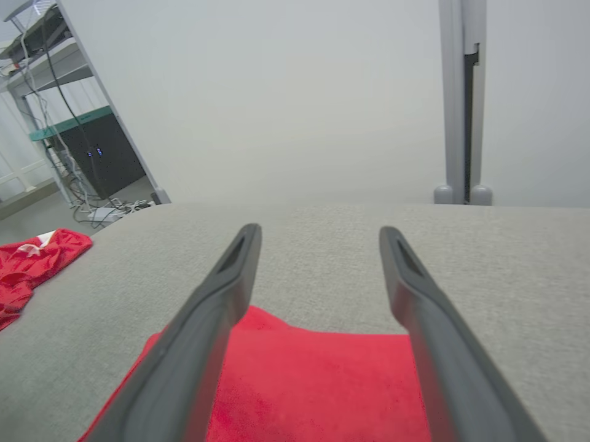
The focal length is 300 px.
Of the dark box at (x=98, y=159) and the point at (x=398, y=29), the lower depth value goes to the point at (x=398, y=29).
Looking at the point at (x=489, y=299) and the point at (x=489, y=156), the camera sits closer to the point at (x=489, y=299).
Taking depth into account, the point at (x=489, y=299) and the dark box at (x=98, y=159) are two hundred thirty-two centimetres apart.
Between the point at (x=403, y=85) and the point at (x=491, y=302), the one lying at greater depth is the point at (x=403, y=85).
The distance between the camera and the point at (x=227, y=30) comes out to sixty-six centimetres.
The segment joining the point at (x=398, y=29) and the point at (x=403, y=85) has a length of nine centimetres.
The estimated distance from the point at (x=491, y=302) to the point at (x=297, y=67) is fifty-eight centimetres.
